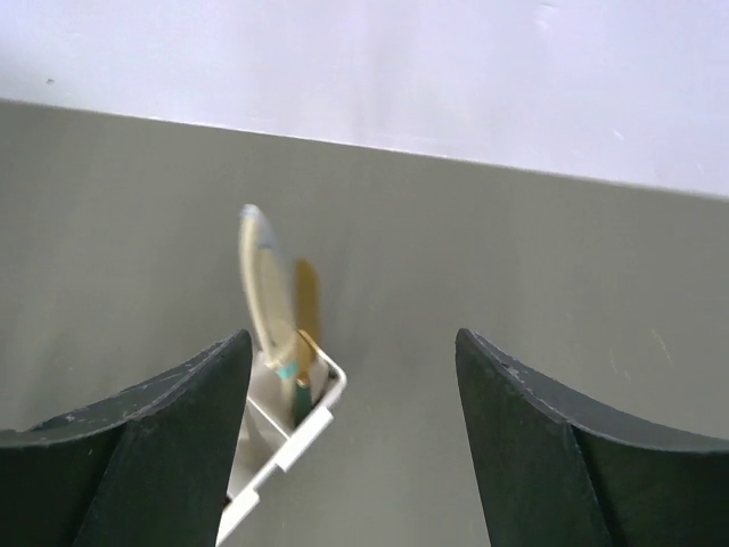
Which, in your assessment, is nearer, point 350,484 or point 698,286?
point 350,484

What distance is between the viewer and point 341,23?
1.034 ft

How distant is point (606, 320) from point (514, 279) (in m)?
0.089

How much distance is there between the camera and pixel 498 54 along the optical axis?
1.052ft

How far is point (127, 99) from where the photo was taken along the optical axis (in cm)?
43.5

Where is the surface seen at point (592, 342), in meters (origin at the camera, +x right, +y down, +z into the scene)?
(0.201, 0.057, 0.391)

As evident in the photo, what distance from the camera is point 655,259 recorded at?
16.47 inches

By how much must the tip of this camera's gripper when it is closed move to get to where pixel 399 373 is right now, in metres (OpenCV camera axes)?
(0.033, 0.061, 0.229)

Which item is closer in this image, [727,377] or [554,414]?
[554,414]

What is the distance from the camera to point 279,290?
0.755ft

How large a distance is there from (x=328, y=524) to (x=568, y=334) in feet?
0.840

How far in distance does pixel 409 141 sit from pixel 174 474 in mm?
397

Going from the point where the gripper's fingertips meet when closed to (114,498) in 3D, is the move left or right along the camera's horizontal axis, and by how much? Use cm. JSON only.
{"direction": "left", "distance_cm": 3.3}

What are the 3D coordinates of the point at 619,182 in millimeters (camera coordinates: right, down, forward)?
(256, -95, 445)

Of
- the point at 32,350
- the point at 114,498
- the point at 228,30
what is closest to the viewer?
the point at 114,498

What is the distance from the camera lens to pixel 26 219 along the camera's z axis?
41.7 centimetres

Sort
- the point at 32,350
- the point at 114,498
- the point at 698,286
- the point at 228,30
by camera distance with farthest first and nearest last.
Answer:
the point at 698,286
the point at 32,350
the point at 228,30
the point at 114,498

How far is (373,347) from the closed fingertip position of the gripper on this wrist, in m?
0.240

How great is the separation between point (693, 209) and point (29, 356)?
62.9cm

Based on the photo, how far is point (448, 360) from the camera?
0.383 meters

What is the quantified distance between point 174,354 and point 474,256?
280 mm

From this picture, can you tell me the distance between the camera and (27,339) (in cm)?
38.0

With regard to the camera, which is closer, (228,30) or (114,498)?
(114,498)

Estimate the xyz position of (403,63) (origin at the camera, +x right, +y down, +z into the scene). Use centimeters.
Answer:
(3.0, -16.5, 34.2)

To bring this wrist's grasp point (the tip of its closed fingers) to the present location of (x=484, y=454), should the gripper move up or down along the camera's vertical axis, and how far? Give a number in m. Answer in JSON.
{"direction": "down", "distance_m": 0.026}

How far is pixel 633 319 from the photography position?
39.8 centimetres

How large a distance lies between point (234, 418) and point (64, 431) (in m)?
0.060
